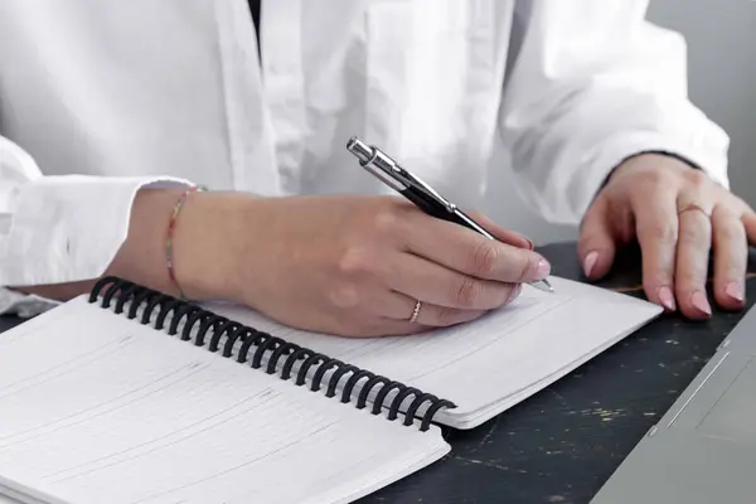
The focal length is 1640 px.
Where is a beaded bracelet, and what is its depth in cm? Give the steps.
Location: (171, 236)
Endpoints: (179, 295), (184, 190)
Size in the image = √((184 - 179)² + (295 - 190)²) = 105 px
Actual size ≈ 5.2 cm
Depth = focal length · actual size / size in the image = 1640 · 5.2 / 105 = 81.2 cm
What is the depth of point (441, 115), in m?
1.068
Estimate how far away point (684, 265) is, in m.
0.826
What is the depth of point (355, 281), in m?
0.761
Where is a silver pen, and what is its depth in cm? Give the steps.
Location: (417, 192)
Endpoints: (349, 141), (553, 290)
Size in the image = √((553 - 349)² + (290 - 141)²) = 253 px
Actual size ≈ 11.3 cm
Depth = focal length · actual size / size in the image = 1640 · 11.3 / 253 = 73.2 cm
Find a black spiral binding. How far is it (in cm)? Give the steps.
Location: (262, 347)
Endpoints: (96, 286), (454, 407)
Size in the image = √((454 - 96)² + (407 - 286)²) = 378 px
Actual size ≈ 16.6 cm
Depth = focal length · actual size / size in the image = 1640 · 16.6 / 378 = 72.0 cm
